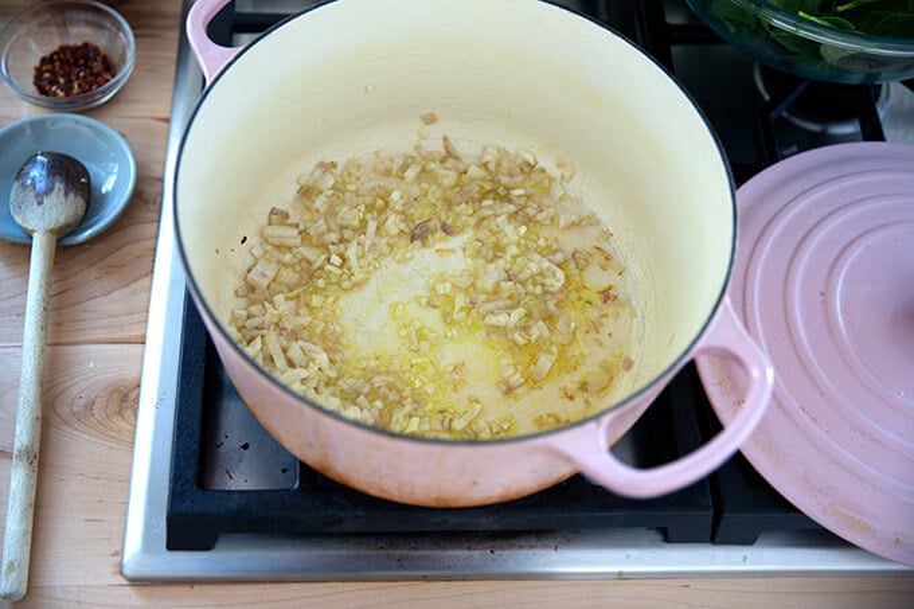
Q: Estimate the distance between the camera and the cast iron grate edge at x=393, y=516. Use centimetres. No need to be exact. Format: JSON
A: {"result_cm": 78}
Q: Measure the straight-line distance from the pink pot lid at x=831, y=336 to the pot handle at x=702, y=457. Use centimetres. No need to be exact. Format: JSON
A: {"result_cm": 20}
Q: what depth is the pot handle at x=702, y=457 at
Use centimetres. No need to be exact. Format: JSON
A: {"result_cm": 67}
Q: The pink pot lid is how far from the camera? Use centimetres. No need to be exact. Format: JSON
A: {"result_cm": 83}
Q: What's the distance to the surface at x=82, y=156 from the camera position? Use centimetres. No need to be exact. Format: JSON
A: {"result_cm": 93}
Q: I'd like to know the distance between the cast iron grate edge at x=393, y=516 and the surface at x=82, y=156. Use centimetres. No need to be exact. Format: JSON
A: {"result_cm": 33}
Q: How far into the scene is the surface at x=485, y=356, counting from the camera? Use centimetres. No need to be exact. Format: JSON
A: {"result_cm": 86}
